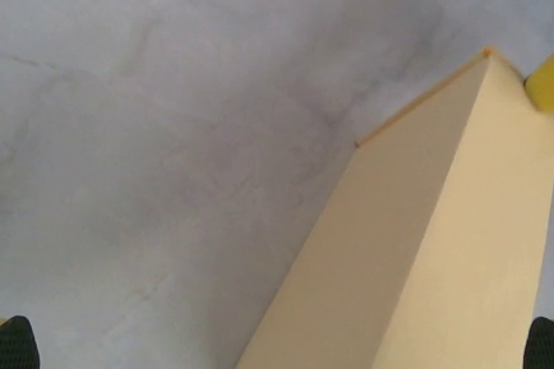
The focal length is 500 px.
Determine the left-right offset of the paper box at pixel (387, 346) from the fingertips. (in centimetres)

right 2.8

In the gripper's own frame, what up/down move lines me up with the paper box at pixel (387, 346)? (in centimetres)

down 3.0

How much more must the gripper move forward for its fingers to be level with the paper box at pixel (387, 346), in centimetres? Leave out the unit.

2.8

